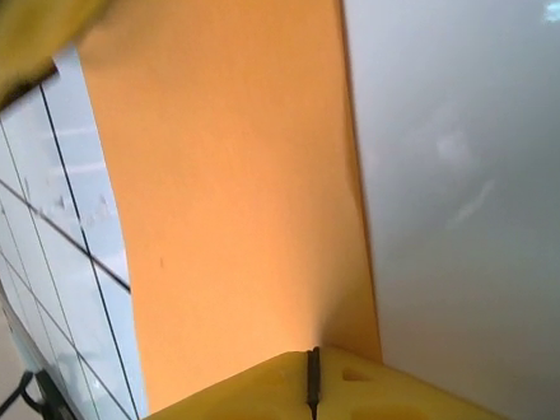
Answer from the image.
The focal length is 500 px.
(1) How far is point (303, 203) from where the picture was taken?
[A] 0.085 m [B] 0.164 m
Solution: A
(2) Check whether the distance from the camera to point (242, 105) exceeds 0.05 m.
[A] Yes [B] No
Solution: A
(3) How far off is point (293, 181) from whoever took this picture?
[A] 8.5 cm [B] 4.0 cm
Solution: A
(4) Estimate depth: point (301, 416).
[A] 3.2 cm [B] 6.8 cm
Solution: B
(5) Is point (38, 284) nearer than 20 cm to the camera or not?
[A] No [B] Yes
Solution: A
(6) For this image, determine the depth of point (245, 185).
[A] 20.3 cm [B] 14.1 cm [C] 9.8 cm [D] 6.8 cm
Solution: C
